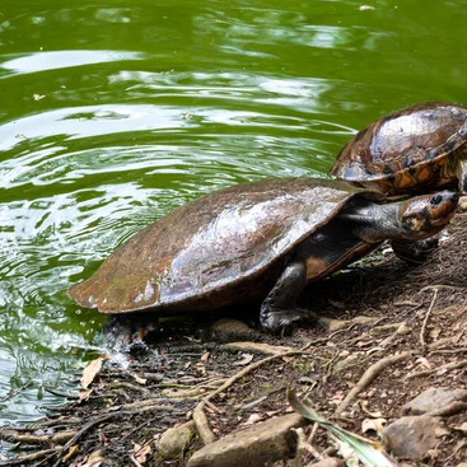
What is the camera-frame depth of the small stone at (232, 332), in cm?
546.5
